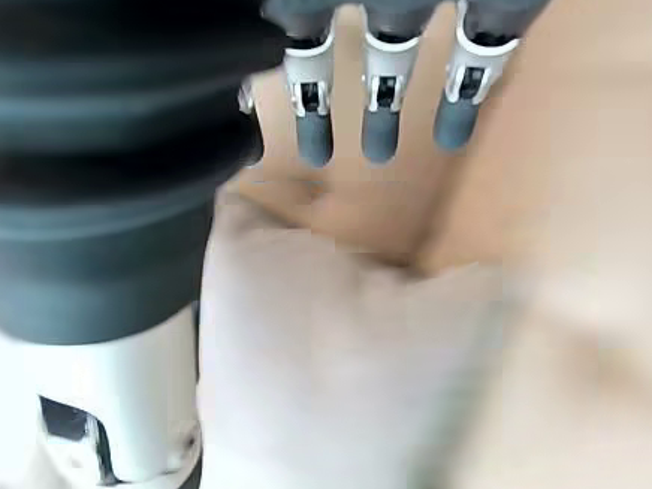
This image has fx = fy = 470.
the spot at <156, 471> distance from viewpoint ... 8.7 cm
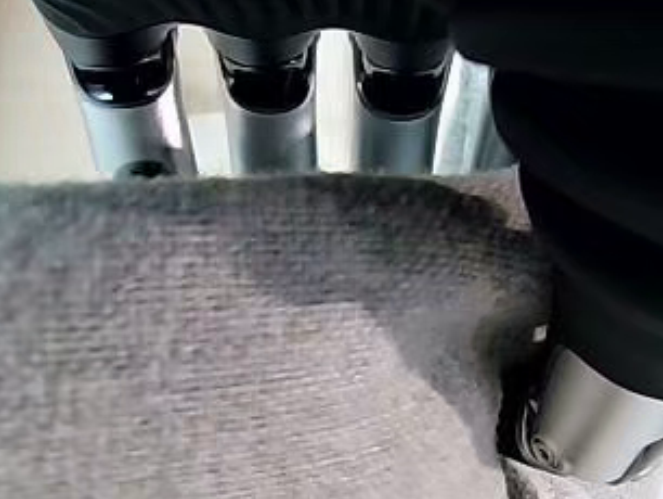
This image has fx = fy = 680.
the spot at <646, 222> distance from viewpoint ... 6.2 cm
